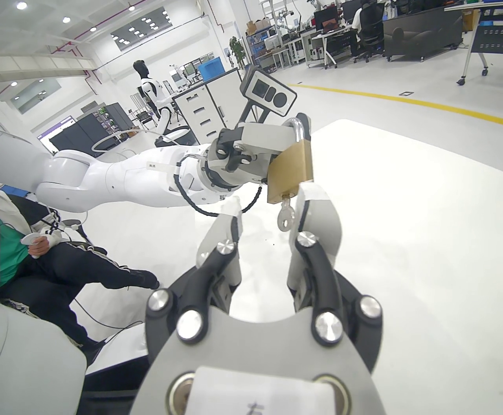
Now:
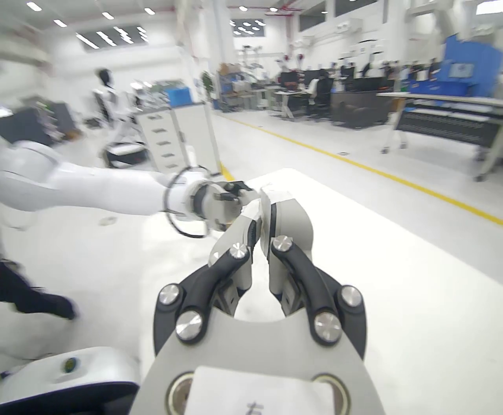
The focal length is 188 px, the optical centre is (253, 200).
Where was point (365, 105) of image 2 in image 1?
[428, 28]
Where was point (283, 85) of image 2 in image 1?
[320, 27]
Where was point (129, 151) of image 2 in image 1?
[176, 136]
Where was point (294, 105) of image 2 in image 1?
[335, 48]
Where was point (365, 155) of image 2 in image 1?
[437, 90]
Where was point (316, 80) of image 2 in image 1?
[360, 10]
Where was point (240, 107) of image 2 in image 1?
[274, 67]
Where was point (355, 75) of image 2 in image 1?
out of view
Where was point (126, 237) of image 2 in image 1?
[186, 216]
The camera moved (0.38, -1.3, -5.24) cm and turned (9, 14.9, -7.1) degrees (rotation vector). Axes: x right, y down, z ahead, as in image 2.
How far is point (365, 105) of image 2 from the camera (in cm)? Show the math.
Match in image 1: (428, 28)
Lens distortion: too large to triangulate
Depth by eye ≈ 350.2 cm
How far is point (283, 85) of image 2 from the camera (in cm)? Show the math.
Match in image 1: (320, 27)
Lens distortion: too large to triangulate
Depth by eye ≈ 489.5 cm
